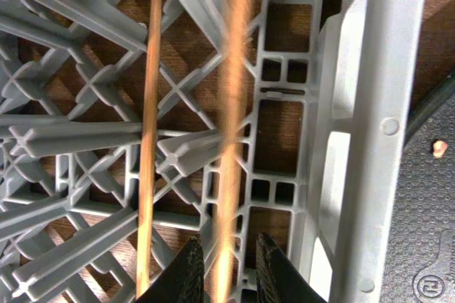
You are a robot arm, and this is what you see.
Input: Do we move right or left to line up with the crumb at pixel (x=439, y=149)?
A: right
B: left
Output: A
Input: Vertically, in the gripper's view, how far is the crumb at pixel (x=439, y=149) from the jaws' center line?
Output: up 9 mm
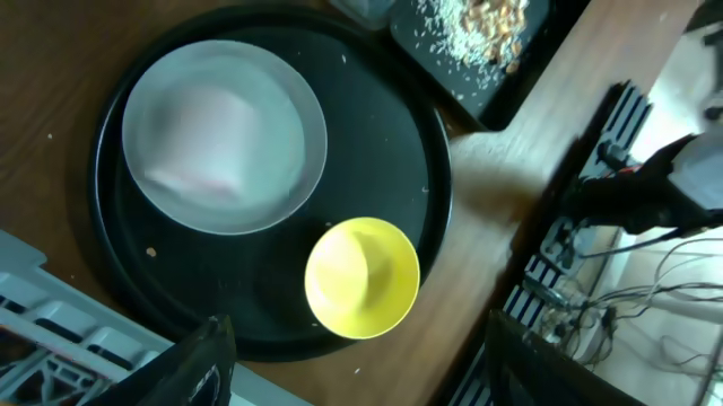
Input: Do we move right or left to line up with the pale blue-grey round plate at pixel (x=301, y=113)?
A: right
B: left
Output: B
